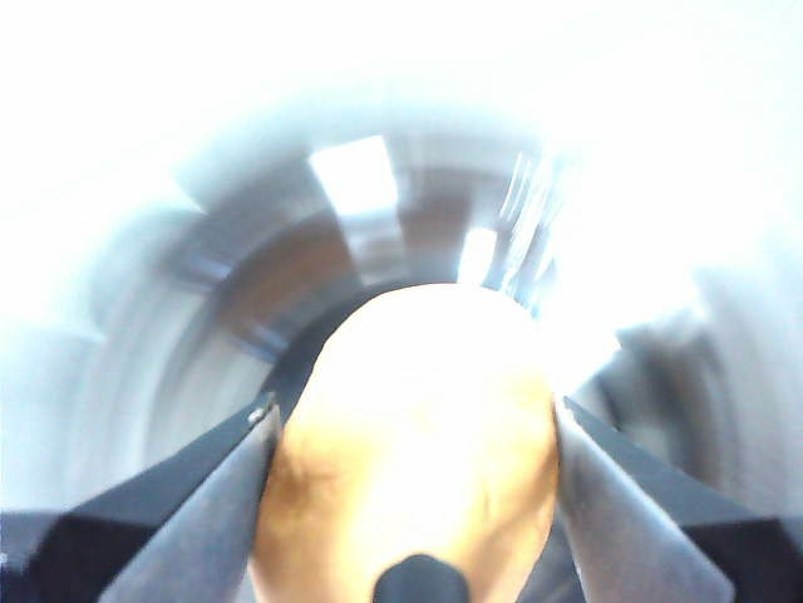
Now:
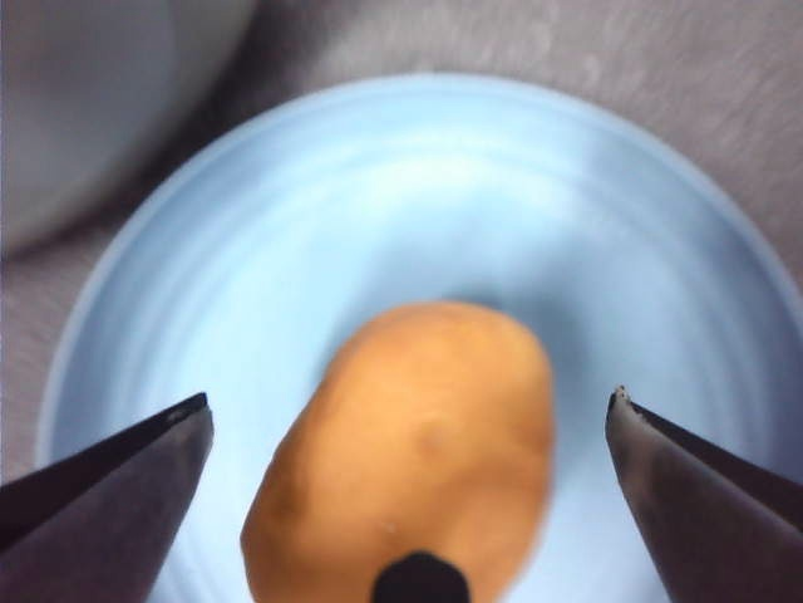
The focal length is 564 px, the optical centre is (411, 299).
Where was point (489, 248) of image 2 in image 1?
out of view
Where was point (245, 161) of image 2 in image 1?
out of view
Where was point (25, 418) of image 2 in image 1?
out of view
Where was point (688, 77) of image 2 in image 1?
out of view
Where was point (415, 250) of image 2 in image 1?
out of view
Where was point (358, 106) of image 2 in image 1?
out of view
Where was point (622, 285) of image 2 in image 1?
out of view
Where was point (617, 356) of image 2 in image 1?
out of view
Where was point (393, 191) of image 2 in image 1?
out of view
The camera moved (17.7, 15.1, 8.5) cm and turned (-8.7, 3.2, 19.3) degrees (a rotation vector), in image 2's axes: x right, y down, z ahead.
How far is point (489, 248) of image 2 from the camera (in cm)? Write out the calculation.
Match in image 1: out of view, so can't triangulate
Depth by eye: about 17.3 cm
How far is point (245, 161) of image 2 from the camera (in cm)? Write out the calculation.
Match in image 1: out of view, so can't triangulate
Depth by eye: about 16.6 cm
